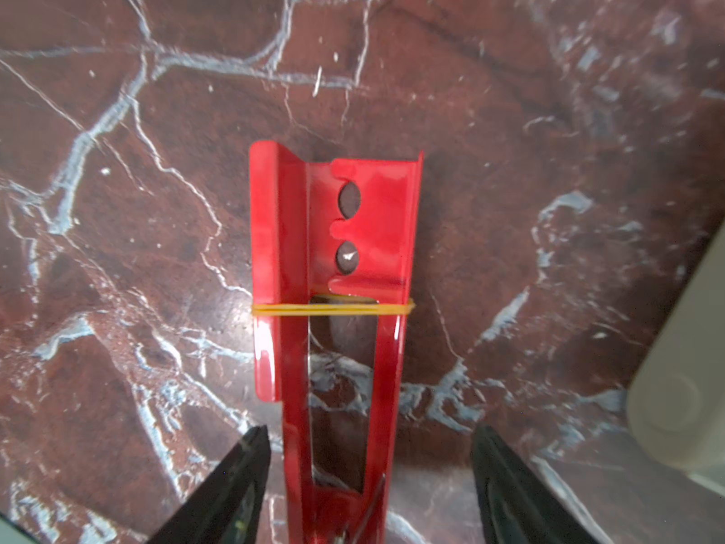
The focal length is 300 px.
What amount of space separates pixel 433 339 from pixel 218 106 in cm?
11.4

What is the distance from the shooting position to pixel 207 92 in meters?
0.117

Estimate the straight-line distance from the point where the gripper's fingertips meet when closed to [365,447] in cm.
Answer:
2.3

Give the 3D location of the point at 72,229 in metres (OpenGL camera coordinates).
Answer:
(-0.121, 0.017, -0.129)

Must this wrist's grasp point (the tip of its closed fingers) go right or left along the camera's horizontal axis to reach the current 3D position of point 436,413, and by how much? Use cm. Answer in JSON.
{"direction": "right", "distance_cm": 2.4}

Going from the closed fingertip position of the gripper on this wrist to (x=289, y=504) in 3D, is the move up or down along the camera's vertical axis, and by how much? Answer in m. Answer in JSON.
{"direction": "down", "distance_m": 0.024}

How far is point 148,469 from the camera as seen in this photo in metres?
0.130

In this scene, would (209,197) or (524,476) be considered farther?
(209,197)

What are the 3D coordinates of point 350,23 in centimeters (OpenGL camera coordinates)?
(-0.4, 8.2, -10.7)

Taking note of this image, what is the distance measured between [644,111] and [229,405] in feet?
0.576

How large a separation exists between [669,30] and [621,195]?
0.049m

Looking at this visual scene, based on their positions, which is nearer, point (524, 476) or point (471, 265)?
point (524, 476)

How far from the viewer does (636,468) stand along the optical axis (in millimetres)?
102

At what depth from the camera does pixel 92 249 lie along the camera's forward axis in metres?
0.128

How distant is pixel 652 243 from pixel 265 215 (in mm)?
123

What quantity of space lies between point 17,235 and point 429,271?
0.570 feet

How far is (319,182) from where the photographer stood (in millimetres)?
105

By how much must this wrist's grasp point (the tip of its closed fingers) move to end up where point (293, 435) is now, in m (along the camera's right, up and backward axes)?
(-0.025, -0.001, -0.006)

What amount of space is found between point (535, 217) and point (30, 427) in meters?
0.223

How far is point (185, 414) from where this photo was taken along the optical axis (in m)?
0.126

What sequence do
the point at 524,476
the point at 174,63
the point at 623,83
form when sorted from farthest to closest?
the point at 174,63, the point at 623,83, the point at 524,476

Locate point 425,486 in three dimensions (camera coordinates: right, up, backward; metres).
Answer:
(0.023, -0.074, -0.113)

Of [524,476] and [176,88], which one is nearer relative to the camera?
[524,476]

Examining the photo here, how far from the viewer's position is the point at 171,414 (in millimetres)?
127

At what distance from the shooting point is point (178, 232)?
0.122m

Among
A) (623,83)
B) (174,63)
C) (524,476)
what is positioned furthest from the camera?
(174,63)

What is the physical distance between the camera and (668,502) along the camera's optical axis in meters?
0.101
